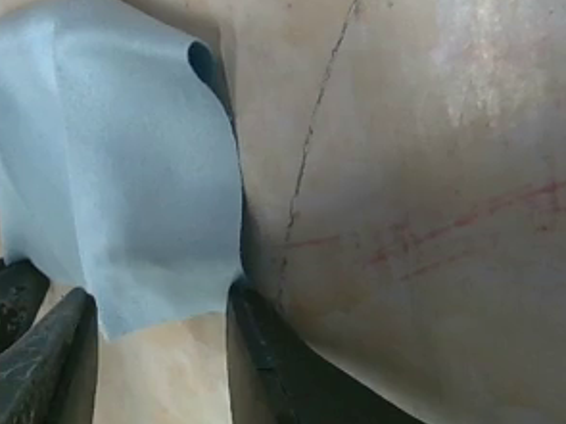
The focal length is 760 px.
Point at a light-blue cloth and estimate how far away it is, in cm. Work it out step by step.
Position in the image: (91, 125)
Edge pixels: (48, 0), (143, 326)
Span in the image = sqrt((143 - 48)**2 + (326 - 0)**2) = 340 px
Real span ~ 7.1 cm
Distance from the camera = focal length * real span / span in the image = 760 * 7.1 / 340 = 15.9 cm
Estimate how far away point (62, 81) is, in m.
0.149
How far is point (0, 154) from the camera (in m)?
0.195
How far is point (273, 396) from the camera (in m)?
0.091
